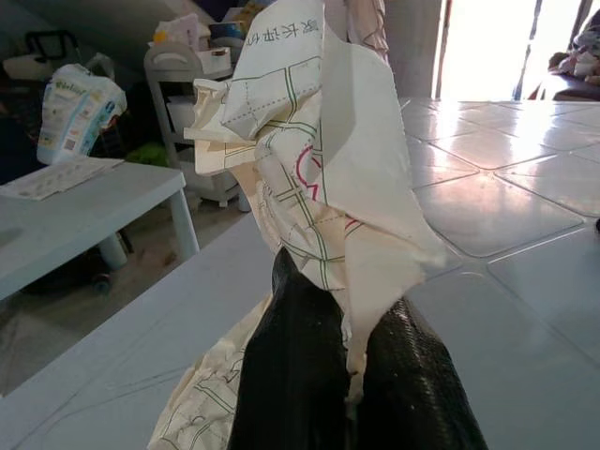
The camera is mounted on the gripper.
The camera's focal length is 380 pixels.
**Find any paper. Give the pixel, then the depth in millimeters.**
<323, 159>, 72 millimeters

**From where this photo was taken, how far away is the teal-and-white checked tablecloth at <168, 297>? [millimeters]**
can't see any teal-and-white checked tablecloth

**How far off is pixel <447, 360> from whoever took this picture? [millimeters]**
63

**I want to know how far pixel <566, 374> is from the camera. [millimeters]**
150

